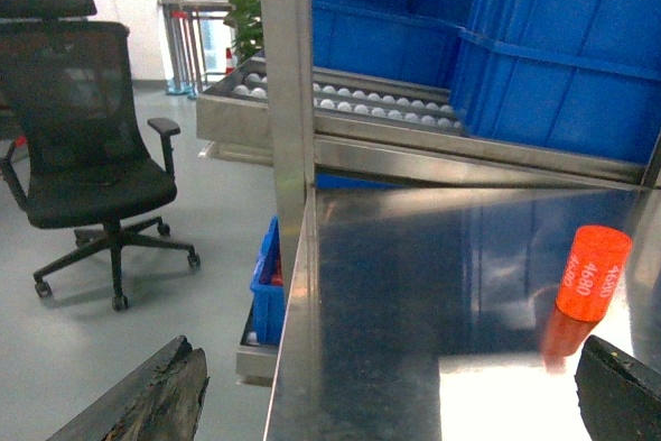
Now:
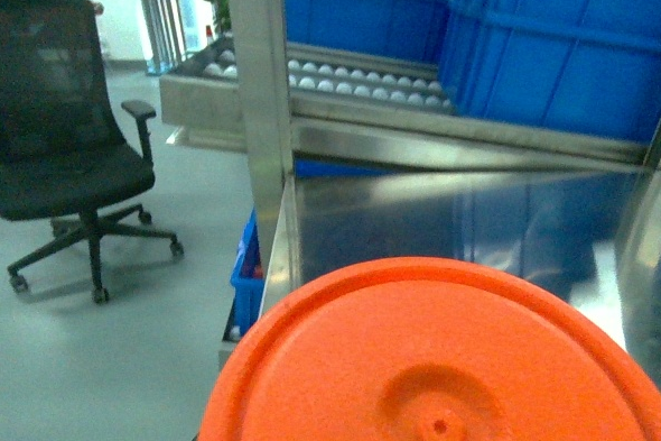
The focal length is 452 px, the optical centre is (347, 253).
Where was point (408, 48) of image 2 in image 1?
[421, 73]
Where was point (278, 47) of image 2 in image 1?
[305, 71]
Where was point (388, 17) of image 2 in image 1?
[403, 44]
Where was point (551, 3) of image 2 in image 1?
[554, 35]
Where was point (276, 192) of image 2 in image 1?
[299, 202]
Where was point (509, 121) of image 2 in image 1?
[515, 142]
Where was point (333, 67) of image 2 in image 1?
[351, 90]
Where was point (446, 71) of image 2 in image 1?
[457, 95]
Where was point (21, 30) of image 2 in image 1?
[59, 52]
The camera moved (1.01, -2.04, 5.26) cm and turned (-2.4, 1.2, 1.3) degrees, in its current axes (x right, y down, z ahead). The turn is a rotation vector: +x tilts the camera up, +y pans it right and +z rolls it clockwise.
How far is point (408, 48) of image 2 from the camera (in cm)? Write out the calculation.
Same point in image 1: (421, 73)
Lens distortion: small
With the camera's turn undone = (421, 73) rotated by (2.4, -1.2, -1.3) degrees = (408, 50)
Disparity in y = 50 - 48 = 2 px, too small to triangulate
Depth ≈ 112.9 cm
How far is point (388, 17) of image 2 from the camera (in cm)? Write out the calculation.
Same point in image 1: (403, 44)
Lens distortion: small
With the camera's turn undone = (403, 44) rotated by (2.4, -1.2, -1.3) degrees = (389, 20)
Disparity in y = 20 - 17 = 3 px, too small to triangulate
Depth ≈ 108.3 cm
